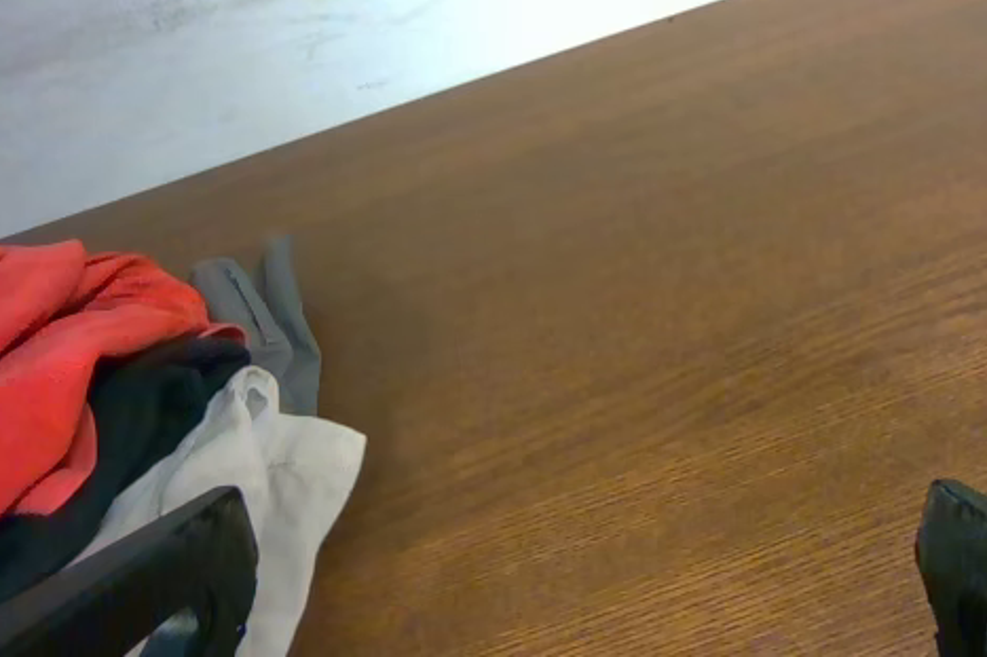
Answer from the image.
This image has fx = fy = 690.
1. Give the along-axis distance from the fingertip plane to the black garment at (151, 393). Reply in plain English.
The fingertips would draw even with the black garment at (151, 393) after a forward move of 12.4 cm.
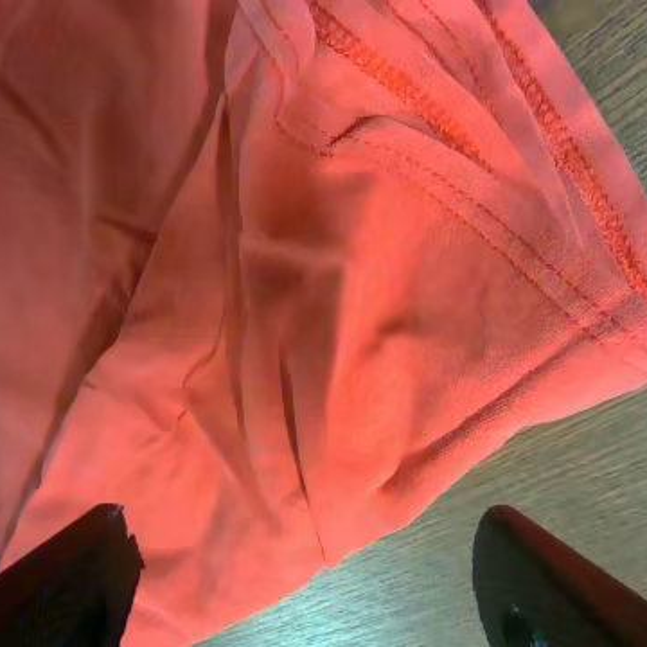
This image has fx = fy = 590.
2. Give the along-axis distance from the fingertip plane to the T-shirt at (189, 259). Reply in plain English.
The fingertips would draw even with the T-shirt at (189, 259) after a forward move of 11.8 cm.
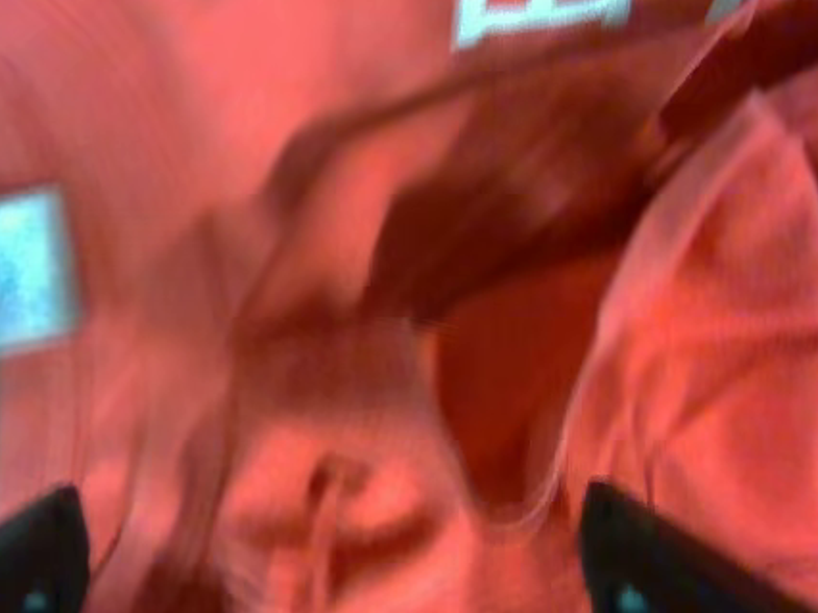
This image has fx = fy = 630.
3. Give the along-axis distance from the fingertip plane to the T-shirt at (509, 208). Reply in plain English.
The fingertips would draw even with the T-shirt at (509, 208) after a forward move of 7.0 cm.
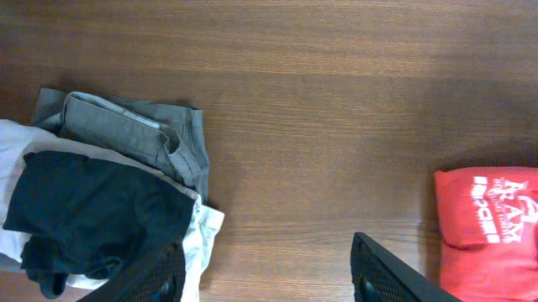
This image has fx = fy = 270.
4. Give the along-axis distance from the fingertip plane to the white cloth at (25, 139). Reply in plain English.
The fingertips would draw even with the white cloth at (25, 139) after a forward move of 22.8 cm.
